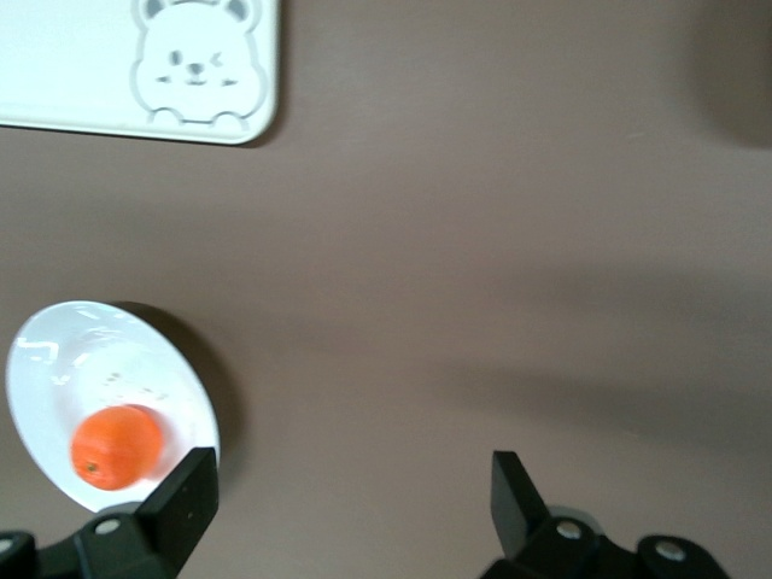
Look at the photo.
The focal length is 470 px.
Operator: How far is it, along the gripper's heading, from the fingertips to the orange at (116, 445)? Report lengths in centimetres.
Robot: That'd be 23.4 cm.
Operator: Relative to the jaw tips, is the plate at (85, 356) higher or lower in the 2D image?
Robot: The plate at (85, 356) is higher in the 2D image.
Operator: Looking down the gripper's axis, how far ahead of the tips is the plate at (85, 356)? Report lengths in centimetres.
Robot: That'd be 28.7 cm.
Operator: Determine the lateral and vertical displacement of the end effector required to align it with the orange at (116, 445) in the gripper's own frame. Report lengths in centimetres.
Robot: The gripper should go 22.6 cm left and 10.3 cm down.
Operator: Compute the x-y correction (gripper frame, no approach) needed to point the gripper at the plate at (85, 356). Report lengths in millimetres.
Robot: Aligning the claw with the plate at (85, 356) in the gripper's own frame takes 283 mm left and 37 mm down.
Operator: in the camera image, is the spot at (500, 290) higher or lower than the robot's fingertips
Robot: The spot at (500, 290) is higher in the camera image.
